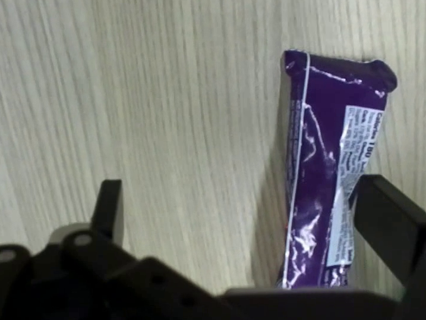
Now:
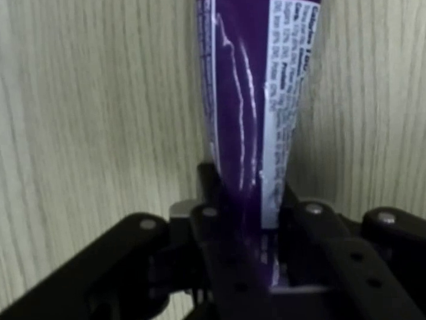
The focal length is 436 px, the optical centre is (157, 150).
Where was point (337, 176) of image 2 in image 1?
hidden
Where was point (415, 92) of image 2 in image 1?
[420, 156]
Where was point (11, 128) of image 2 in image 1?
hidden
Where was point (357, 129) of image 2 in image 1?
hidden
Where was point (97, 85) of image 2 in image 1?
[174, 170]
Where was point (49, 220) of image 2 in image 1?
hidden
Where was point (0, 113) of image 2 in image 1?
hidden
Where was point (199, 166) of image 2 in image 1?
moved
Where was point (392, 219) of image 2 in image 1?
on the gripper
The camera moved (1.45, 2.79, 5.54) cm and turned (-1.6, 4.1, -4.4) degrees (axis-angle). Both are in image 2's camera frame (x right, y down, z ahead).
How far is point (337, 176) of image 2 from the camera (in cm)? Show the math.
In image 1: hidden, so can't triangulate
Depth ~ 17.4 cm
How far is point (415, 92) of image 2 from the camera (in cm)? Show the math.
In image 1: (420, 156)
Lens distortion: small
Corrected for the turn = (420, 156) rotated by (1.6, -4.1, 4.4) degrees = (378, 162)
Disparity in y = 162 - 92 = 70 px
Pixels from centre = 162 - 150 = 12 px
Depth = (focal length * move down - pixels from centre * move ahead) / disparity = (436 * 2.79 - 12 * 5.54) / 70 = (1216.44 - 66.48) / 70 = 1149.96 / 70 = 16.4 cm
